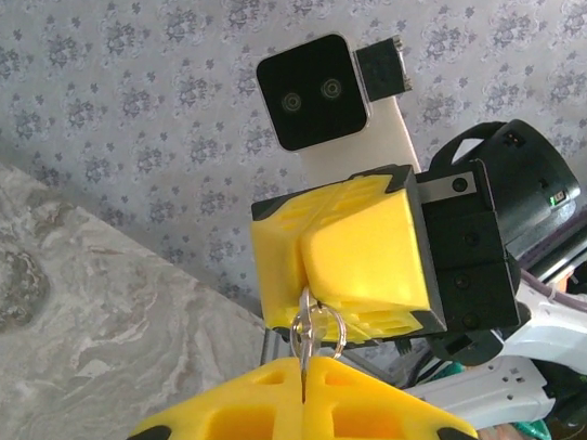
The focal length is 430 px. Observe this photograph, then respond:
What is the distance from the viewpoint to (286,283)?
85 millimetres

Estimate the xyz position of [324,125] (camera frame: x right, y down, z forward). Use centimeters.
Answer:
(1.2, -3.7, 16.7)

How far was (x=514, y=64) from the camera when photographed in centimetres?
57.2

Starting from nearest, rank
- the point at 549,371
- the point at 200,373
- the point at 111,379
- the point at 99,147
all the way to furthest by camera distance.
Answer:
the point at 549,371, the point at 111,379, the point at 200,373, the point at 99,147

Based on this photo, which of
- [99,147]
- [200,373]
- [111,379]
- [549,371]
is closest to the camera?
[549,371]

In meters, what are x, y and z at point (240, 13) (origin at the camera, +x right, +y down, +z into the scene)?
(-0.068, -0.267, 0.549)

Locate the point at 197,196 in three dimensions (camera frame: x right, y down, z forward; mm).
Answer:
(-148, -36, 656)

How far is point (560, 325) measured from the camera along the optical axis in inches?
12.81

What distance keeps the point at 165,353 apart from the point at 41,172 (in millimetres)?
357

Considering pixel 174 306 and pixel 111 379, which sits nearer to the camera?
pixel 111 379

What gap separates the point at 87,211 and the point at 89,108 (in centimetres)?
16.6

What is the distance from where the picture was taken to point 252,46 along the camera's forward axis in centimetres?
56.4

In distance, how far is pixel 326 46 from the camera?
154mm

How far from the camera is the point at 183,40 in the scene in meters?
0.560

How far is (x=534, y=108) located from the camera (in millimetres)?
594

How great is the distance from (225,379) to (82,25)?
0.509m

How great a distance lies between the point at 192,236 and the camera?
2.252ft

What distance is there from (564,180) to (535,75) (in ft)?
1.554

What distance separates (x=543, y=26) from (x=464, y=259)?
21.25 inches

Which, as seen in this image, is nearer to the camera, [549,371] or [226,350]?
[549,371]

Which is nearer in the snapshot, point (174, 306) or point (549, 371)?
point (549, 371)

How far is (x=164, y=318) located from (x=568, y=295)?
46.3 cm

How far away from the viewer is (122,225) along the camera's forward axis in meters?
0.686
